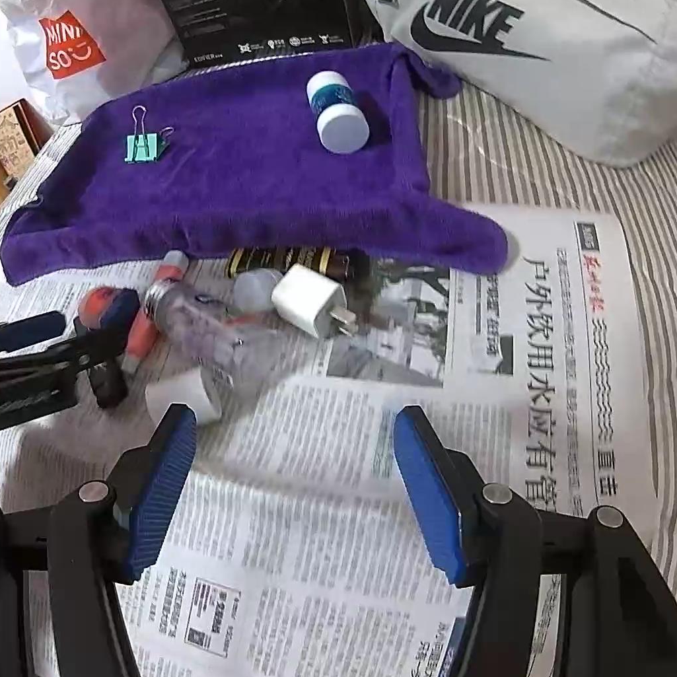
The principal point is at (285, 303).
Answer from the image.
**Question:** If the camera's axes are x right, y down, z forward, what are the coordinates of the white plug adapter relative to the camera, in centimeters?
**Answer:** (0.6, -0.5, 20.4)

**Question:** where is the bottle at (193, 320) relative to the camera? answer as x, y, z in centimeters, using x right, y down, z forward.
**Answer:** (-5.2, 0.6, 20.3)

